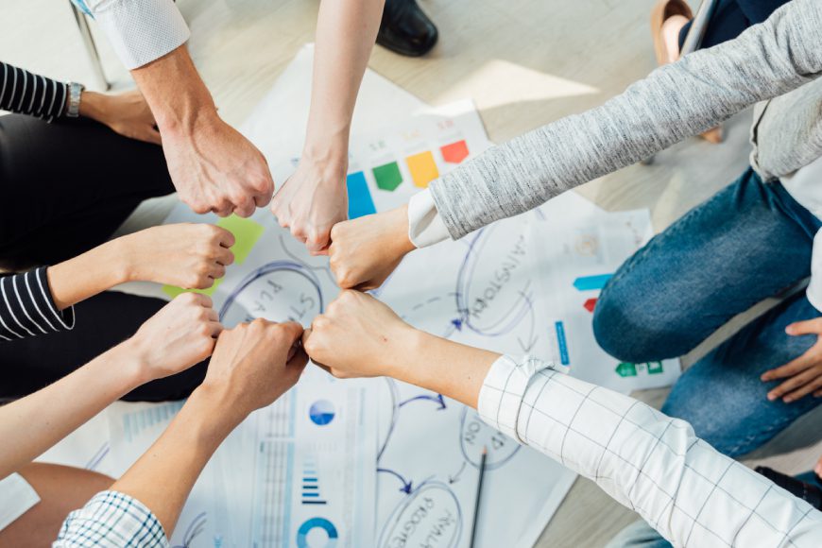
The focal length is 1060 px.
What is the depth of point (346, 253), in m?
0.941
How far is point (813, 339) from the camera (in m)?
1.008
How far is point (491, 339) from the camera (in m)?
1.087
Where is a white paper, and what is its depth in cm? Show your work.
Pixel: (573, 300)
Edge pixels: (567, 193), (610, 387)
Size in the image = sqrt((610 - 567)**2 + (387 - 193)**2) = 199 px
Physical size ~ 21.0 cm
Depth = focal length * physical size / size in the image = 1060 * 21.0 / 199 = 111.9 cm
